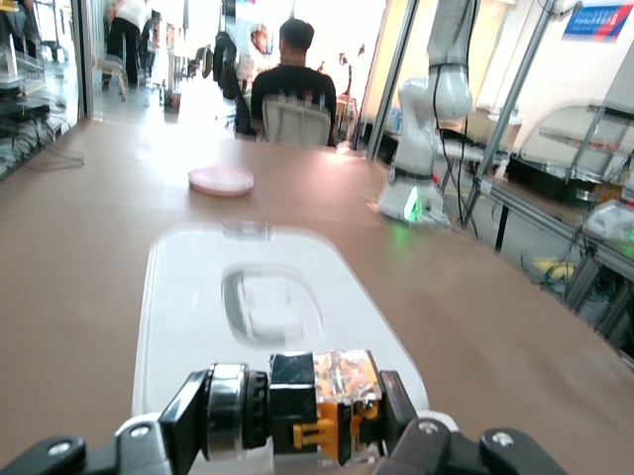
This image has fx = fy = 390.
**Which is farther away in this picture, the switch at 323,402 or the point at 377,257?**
point at 377,257

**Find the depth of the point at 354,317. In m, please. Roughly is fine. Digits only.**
0.40

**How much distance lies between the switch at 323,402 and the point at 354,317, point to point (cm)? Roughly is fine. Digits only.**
28

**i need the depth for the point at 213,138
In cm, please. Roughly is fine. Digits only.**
159

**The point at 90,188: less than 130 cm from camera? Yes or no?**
yes

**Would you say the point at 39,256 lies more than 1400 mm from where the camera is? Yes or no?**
no

